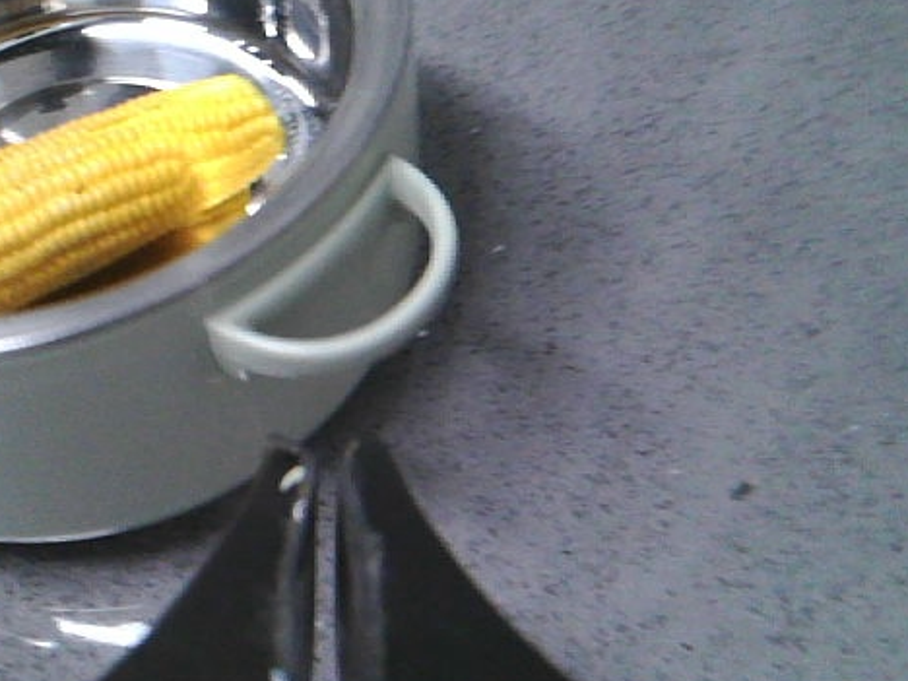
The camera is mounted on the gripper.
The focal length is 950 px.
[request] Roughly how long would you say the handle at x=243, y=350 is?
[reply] 6.6cm
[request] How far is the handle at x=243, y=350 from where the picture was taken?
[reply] 23.1cm
